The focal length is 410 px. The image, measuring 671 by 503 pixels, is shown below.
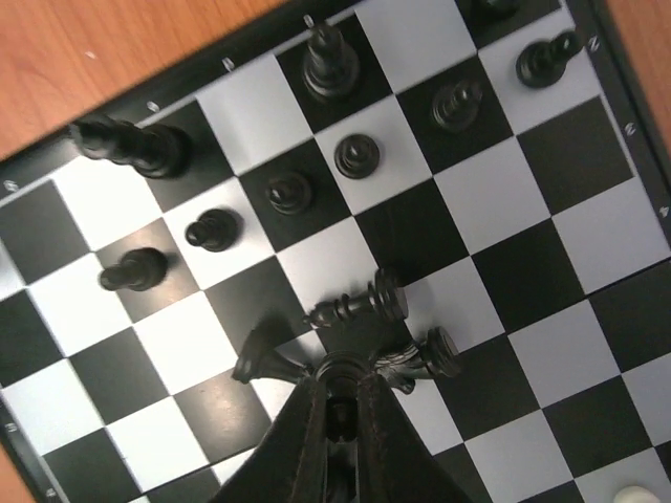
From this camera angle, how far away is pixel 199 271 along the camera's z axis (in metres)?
0.15

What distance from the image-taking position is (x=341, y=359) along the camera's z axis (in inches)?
4.00

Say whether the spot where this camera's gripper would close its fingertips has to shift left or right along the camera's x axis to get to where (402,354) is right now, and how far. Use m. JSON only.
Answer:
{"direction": "right", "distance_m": 0.022}

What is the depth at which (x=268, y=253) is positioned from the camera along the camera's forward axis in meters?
0.15

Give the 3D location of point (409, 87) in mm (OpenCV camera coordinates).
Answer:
(25, -57, 142)

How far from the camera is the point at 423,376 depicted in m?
0.14

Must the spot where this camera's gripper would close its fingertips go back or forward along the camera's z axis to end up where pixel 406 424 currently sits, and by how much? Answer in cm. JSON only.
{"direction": "back", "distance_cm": 2.8}

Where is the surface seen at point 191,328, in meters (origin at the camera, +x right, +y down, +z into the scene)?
(-0.055, 0.030, 0.156)

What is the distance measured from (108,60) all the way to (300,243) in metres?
0.11

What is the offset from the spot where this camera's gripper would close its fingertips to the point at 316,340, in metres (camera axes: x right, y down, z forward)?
(-0.009, 0.000, 0.058)

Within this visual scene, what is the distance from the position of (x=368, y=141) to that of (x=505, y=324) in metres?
0.08

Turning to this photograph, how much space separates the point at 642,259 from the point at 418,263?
0.08m

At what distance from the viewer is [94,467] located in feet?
0.54

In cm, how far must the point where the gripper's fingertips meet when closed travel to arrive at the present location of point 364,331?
5.6

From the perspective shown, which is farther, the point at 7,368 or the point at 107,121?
the point at 7,368

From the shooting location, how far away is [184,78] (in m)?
0.15

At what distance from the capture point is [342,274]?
151mm

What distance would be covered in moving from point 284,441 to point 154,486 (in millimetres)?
140

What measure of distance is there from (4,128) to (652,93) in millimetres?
258

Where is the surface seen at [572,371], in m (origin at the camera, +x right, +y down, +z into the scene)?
(0.088, 0.045, 0.151)

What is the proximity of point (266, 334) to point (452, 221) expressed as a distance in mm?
80

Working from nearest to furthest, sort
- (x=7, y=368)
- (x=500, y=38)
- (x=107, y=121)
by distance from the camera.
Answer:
(x=107, y=121) → (x=500, y=38) → (x=7, y=368)

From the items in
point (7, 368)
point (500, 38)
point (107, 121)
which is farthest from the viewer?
point (7, 368)

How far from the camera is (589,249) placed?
0.15 m

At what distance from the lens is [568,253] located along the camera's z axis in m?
0.15

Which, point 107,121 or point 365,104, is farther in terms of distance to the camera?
point 365,104
